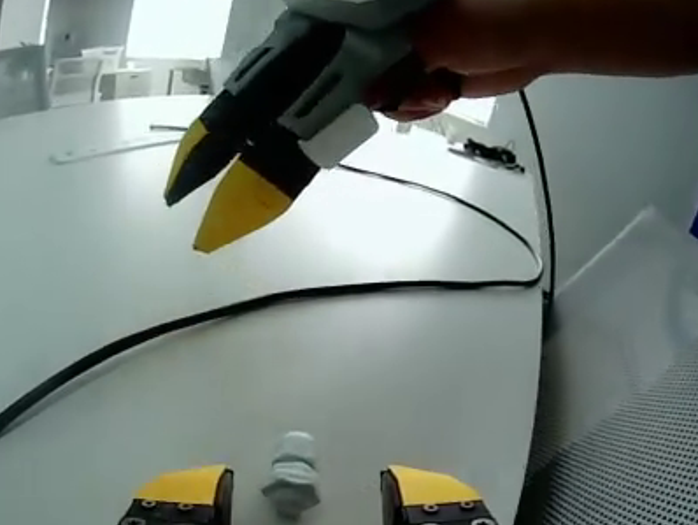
For pixel (128,489) and pixel (381,278), whose distance to the camera is larger?
Answer: pixel (381,278)
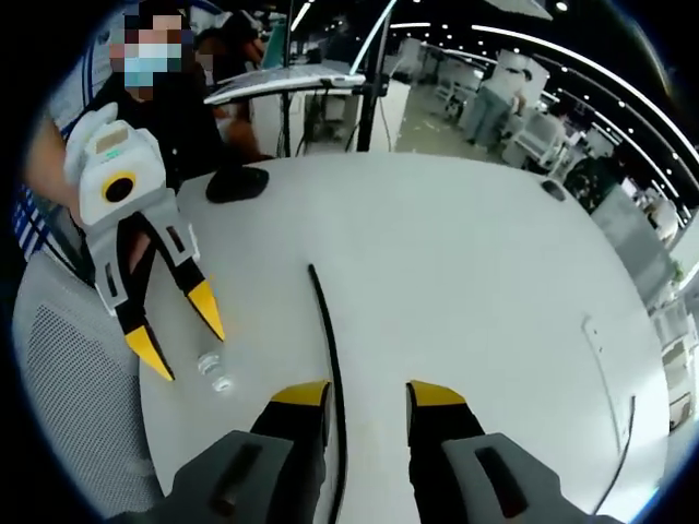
For pixel (485,230) and pixel (187,396), whose distance to the camera is larger?
Answer: pixel (485,230)
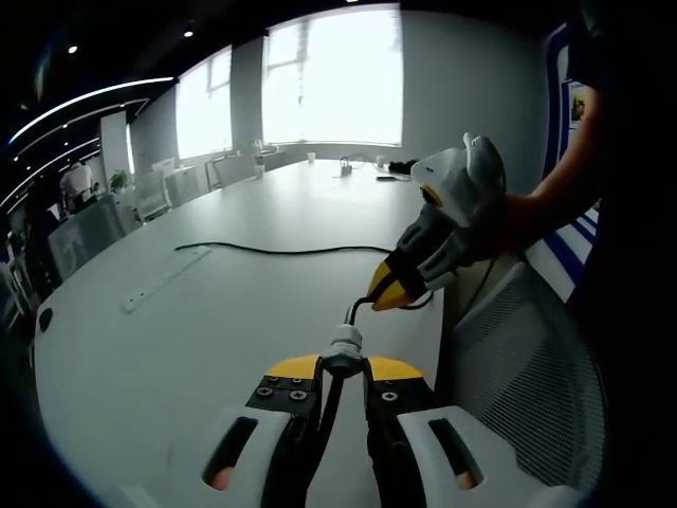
For pixel (365,94) and pixel (244,152), whose distance to the camera is larger?
Answer: pixel (244,152)
